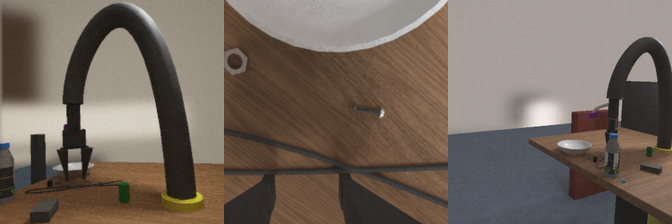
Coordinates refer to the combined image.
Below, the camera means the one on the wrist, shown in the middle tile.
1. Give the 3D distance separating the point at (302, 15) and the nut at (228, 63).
~6.0 centimetres.
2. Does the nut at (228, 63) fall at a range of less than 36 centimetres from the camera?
Yes.
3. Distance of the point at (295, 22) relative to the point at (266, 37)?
~3.0 centimetres.
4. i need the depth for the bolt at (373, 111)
~17.3 centimetres.
